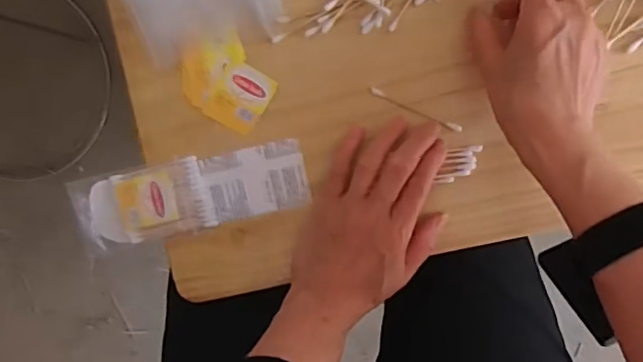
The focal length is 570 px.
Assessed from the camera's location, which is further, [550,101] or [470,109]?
[470,109]

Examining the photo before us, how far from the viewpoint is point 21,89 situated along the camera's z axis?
1.011 meters

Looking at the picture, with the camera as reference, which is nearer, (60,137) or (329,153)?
(329,153)

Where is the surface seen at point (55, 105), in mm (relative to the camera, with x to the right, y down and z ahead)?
(-489, -139, 1041)

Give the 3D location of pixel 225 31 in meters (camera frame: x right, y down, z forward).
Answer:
(-0.073, -0.113, 0.430)

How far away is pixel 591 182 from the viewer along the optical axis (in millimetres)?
318

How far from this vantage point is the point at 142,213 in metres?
0.450

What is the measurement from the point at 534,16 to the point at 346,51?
13.7 centimetres

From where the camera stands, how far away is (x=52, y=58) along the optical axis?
102.1 centimetres

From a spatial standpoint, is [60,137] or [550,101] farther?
[60,137]

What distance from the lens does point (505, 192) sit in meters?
0.429

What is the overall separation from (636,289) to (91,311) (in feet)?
2.994

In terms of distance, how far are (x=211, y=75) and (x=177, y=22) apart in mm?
46

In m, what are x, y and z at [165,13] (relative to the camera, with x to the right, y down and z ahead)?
(-0.116, -0.125, 0.422)

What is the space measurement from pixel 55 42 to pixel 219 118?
28.39 inches

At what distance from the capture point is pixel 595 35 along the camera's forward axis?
353 millimetres

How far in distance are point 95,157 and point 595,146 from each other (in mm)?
852

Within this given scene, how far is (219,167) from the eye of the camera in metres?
0.449

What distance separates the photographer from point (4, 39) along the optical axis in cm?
97.6

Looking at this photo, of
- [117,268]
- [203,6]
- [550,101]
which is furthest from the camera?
[117,268]

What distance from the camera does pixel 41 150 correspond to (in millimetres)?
1044

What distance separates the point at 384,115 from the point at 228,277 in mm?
178

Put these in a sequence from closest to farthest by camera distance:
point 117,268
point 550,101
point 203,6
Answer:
point 550,101
point 203,6
point 117,268
